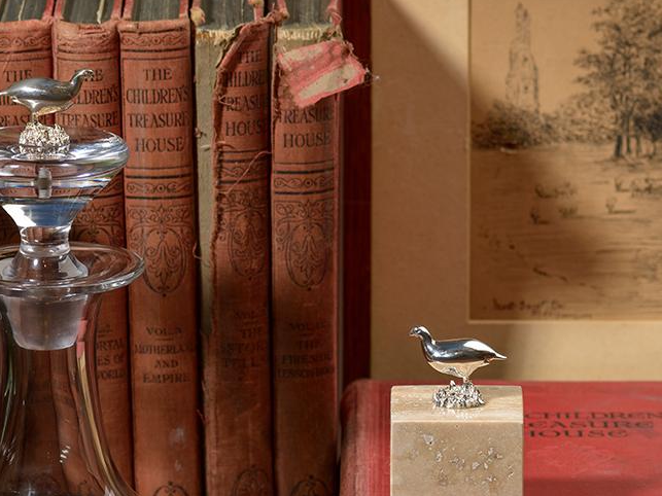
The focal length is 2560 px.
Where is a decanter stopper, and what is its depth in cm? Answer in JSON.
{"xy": [44, 214], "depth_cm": 96.3}
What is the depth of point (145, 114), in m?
1.055
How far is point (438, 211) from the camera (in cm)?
116.2
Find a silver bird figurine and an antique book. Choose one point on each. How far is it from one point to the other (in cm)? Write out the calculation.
Silver bird figurine: pixel (42, 106), depth ≈ 97.1 cm
Antique book: pixel (306, 257), depth ≈ 106.9 cm
Gap in the image plane ≈ 11.7 cm
Depth gap = 106.9 - 97.1 = 9.8 cm
Total distance = sqrt(gap in the image plane^2 + depth gap^2) = sqrt(11.7^2 + 9.8^2) = 15.3 cm
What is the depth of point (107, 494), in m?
1.014
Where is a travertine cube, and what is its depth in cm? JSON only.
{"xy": [457, 467], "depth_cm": 95.0}
